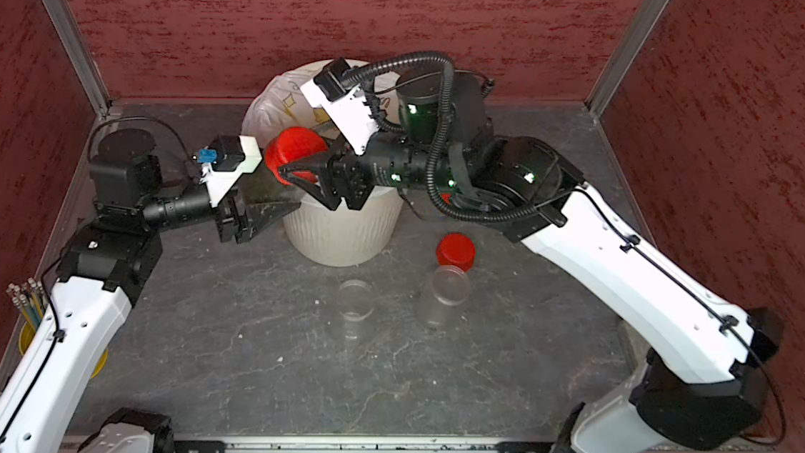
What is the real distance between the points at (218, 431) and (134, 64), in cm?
79.4
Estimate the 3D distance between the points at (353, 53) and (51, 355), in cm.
85.6
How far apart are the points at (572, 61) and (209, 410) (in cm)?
103.1
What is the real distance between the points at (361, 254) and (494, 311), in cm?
25.6
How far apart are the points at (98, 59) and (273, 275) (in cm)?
64.8
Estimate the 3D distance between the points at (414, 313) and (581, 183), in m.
0.532
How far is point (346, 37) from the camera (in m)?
1.119
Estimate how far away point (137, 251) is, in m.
0.525
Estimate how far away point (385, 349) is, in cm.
87.4
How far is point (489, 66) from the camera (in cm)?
118.4
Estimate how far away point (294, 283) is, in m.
0.948
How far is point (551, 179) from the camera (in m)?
0.441
